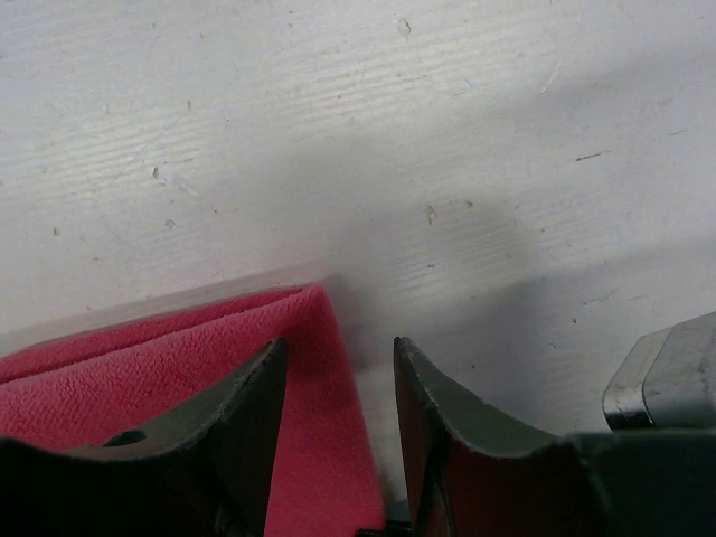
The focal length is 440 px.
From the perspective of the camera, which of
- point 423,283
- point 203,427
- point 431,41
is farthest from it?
point 423,283

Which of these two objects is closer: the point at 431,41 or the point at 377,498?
the point at 431,41

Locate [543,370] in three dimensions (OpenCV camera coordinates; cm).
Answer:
(7.7, 4.3, 18.7)

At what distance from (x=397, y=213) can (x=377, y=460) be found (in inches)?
4.37

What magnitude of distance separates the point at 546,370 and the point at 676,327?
0.085m

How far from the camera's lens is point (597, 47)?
153mm

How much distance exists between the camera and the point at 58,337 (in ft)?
0.560

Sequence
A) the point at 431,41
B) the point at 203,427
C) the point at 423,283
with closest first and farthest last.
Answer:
1. the point at 203,427
2. the point at 431,41
3. the point at 423,283

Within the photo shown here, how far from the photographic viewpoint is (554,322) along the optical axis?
7.13 inches

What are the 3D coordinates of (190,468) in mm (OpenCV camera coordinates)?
(-24, 27, 60)

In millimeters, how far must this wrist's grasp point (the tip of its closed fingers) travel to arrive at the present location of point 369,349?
34

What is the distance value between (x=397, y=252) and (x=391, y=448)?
8.9cm

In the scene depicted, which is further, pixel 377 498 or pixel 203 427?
pixel 377 498

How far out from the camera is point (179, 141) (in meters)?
0.154

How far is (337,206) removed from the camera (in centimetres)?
16.3

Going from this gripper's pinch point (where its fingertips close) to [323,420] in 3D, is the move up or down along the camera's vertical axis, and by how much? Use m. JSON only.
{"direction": "down", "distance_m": 0.035}

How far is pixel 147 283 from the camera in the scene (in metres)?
0.167

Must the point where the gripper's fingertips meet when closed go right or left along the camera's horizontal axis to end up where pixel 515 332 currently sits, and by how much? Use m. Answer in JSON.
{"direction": "right", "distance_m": 0.071}

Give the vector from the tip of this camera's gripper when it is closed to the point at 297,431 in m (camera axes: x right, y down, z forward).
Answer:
(-0.019, 0.039, 0.026)

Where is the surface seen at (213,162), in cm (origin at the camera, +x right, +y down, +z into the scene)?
(-5.5, -3.9, 15.6)

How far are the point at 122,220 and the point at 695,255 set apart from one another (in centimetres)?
22.6

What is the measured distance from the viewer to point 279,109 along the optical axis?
0.153 meters

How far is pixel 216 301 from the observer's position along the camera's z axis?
0.560 ft

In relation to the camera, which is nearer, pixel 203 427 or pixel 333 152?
pixel 203 427

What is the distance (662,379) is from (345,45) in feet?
0.441

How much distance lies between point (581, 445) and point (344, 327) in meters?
0.146

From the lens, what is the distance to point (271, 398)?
115 mm
